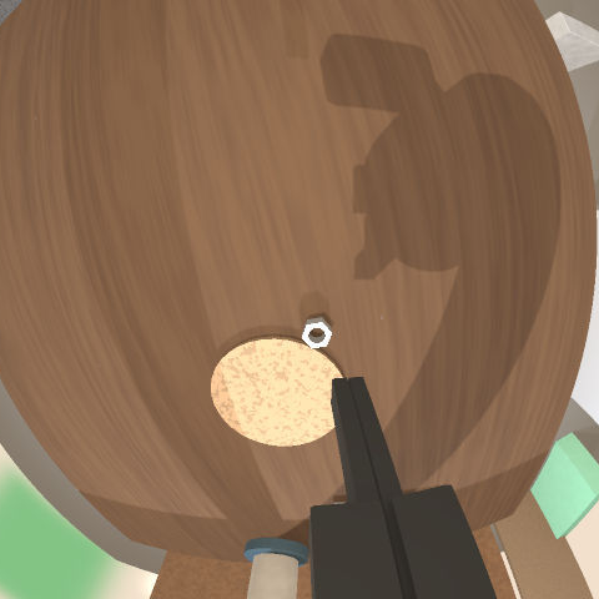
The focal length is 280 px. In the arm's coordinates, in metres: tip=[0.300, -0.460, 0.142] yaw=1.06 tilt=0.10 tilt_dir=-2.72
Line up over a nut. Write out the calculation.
Nut: pixel (316, 340)
Spot straight below the gripper: (333, 315)
Error right in the image ≈ -0.011 m
Error up in the image ≈ -0.014 m
Image right, in the arm's axes = (cos(yaw), sin(yaw)) = (cos(1.06), sin(1.06)) = (0.489, 0.872)
Image up, in the arm's axes = (-sin(yaw), cos(yaw)) = (-0.872, 0.489)
Move = error right · image right + error up · image up = -0.011 · (0.489, 0.872) + (-0.014) · (-0.872, 0.489) = (0.007, -0.016) m
Goal = tip + move = (0.300, -0.460) + (0.007, -0.016) = (0.307, -0.476) m
Length of the move = √(0.007² + (-0.016)²) = 0.017 m
Lined up already (within 0.02 m)? 0.017 < 0.02, so yes
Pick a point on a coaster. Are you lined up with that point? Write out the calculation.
Coaster: pixel (276, 391)
Spot straight below the gripper: (333, 315)
Error right in the image ≈ -0.037 m
Error up in the image ≈ -0.054 m
Image right, in the arm's axes = (cos(yaw), sin(yaw)) = (cos(1.06), sin(1.06)) = (0.489, 0.872)
Image up, in the arm's axes = (-sin(yaw), cos(yaw)) = (-0.872, 0.489)
Move = error right · image right + error up · image up = -0.037 · (0.489, 0.872) + (-0.054) · (-0.872, 0.489) = (0.029, -0.059) m
Goal = tip + move = (0.300, -0.460) + (0.029, -0.059) = (0.329, -0.519) m
Length of the move = √(0.029² + (-0.059)²) = 0.066 m
Lined up (within 0.02 m)? 0.066 ≥ 0.02, so no
